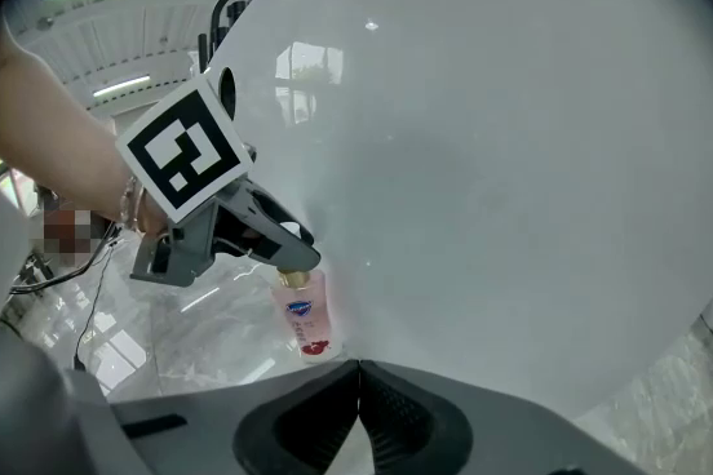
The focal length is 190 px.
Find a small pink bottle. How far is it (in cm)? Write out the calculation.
Pixel: (313, 340)
Edge pixels: (285, 319), (327, 311)
Size in pixels = sqrt((327 - 285)^2 + (319 - 311)^2) = 43 px
Physical size: about 6.0 cm
Distance = focal length * physical size / size in pixels = 190 * 6.0 / 43 = 26.5 cm
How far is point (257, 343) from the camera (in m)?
0.37
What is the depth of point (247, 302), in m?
0.47
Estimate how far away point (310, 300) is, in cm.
24.5
